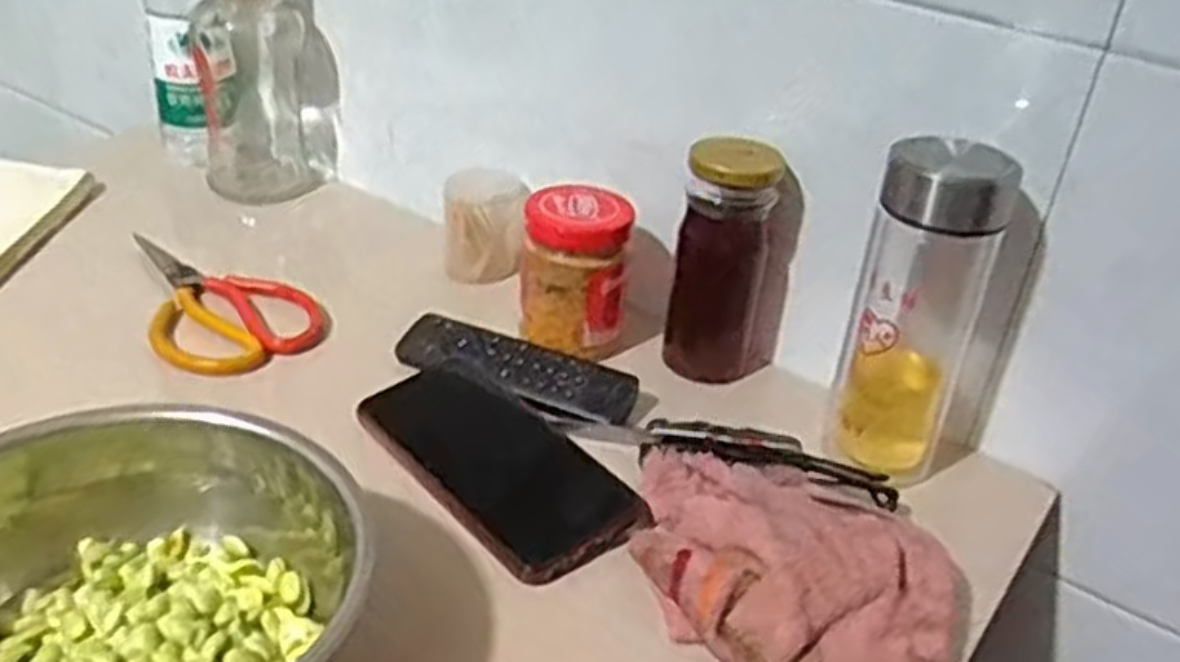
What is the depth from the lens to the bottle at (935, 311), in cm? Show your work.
Opposite edges: (967, 141), (860, 468)
Actual size across the line of sight ≈ 18.7 cm
Size in pixels = √((967 - 860)² + (468 - 141)²) = 344 px
Focal length ≈ 1060 px
Depth = focal length · actual size / size in pixels = 1060 · 18.7 / 344 = 57.6 cm
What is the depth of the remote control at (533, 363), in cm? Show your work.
Opposite edges: (403, 333), (635, 405)
Actual size across the line of sight ≈ 14.6 cm
Size in pixels = √((635 - 403)² + (405 - 333)²) = 243 px
Depth = focal length · actual size / size in pixels = 1060 · 14.6 / 243 = 63.7 cm
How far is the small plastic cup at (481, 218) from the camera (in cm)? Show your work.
Opposite edges: (486, 167), (486, 284)
Actual size across the line of sight ≈ 8.3 cm
Size in pixels = 284 - 167 = 117 px
Depth = focal length · actual size / size in pixels = 1060 · 8.3 / 117 = 75.2 cm
